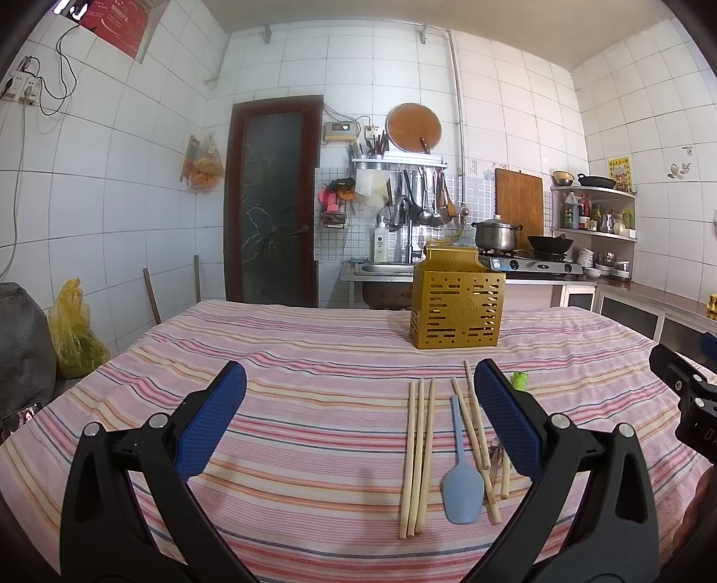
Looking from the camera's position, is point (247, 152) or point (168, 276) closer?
point (168, 276)

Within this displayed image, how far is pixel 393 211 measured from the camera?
1603mm

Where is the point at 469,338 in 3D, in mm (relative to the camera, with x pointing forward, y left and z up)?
(445, -191, -90)

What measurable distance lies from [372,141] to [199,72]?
4.621ft

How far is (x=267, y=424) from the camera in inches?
9.46

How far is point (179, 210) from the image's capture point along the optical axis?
1476 mm

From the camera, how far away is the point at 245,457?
19.0 cm

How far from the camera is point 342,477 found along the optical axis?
181mm

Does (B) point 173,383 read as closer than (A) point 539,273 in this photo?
Yes

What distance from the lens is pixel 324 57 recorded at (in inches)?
58.40

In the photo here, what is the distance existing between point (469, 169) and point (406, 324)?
154.6cm

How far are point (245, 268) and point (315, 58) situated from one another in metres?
1.624

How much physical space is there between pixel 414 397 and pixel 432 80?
207.3cm

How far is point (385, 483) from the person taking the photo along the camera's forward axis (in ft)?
0.575

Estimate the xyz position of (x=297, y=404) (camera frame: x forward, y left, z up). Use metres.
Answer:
(0.280, 0.068, -0.131)

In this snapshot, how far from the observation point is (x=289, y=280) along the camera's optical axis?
5.896 feet

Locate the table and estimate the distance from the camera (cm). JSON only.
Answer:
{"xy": [291, 368], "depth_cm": 35.9}

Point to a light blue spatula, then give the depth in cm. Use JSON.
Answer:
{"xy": [463, 476], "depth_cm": 17.4}

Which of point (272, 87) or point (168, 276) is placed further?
point (272, 87)

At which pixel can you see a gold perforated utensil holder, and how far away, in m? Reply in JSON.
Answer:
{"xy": [457, 310], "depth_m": 0.436}
